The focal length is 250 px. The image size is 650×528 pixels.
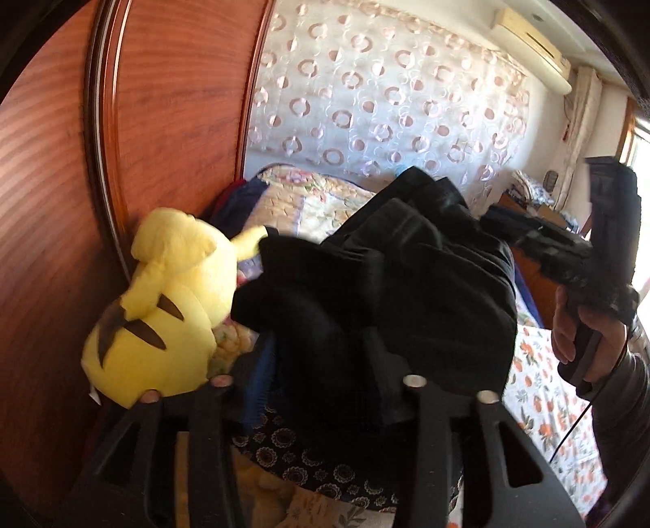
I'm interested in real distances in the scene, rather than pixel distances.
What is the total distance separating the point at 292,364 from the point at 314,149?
6.119 ft

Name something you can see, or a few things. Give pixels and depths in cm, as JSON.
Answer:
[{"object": "sheer curtain", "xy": [386, 93], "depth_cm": 136.5}, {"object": "glossy reddish wooden wardrobe", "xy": [170, 122], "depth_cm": 41.3}, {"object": "plump yellow plush toy", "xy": [162, 304], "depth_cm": 27.4}]

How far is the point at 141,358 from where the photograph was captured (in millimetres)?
228

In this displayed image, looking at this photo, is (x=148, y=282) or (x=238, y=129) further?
(x=238, y=129)

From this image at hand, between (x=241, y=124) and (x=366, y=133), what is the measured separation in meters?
1.096

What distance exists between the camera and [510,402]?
0.782ft

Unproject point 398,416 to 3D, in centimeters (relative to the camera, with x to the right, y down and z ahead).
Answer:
(2.3, 4.1, 6.1)

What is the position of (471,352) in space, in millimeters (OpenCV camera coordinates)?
(85, 44, 117)

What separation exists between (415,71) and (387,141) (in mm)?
605

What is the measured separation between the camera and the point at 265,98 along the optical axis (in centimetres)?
144.7

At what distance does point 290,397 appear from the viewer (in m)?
0.110

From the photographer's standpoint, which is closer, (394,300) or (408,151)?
(394,300)

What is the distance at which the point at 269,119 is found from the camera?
5.101 feet

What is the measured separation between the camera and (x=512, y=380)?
26.5cm

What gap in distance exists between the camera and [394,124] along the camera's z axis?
1.517 metres

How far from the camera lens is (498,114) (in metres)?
1.239

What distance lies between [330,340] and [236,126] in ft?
3.092
